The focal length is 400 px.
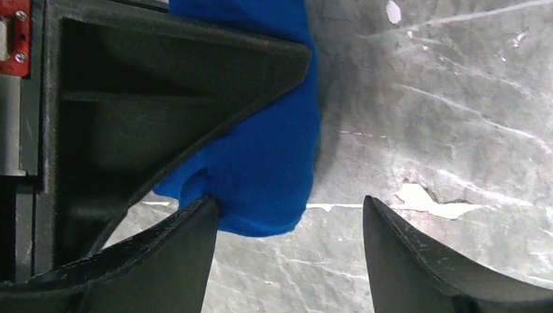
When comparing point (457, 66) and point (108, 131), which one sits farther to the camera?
point (457, 66)

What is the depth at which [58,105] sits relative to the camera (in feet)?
0.361

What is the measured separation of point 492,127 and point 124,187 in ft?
0.456

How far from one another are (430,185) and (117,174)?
12.6cm

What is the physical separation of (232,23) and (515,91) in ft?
0.355

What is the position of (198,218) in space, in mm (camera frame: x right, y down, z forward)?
(-23, 19, 123)

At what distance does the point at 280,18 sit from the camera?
0.137 m

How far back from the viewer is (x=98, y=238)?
13.5 centimetres

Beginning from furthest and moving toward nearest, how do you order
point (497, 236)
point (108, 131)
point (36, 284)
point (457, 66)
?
point (497, 236)
point (457, 66)
point (108, 131)
point (36, 284)

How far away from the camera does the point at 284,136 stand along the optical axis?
15.5cm

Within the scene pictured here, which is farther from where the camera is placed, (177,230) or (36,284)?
(177,230)

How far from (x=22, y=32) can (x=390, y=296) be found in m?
0.112

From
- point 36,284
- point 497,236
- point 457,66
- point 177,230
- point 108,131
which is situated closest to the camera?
point 36,284

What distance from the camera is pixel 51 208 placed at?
0.393 feet

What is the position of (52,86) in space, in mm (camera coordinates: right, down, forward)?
(-58, -18, 107)

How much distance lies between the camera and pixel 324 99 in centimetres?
17.3

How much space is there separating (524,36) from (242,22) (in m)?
0.101

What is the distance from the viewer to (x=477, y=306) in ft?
0.161

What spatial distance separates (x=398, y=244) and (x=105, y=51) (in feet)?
0.313

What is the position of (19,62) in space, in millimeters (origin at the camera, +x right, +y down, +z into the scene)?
(-64, -23, 104)

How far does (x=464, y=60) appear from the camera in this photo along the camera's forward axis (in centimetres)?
14.8

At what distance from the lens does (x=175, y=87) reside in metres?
0.130

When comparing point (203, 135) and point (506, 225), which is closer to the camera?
point (203, 135)
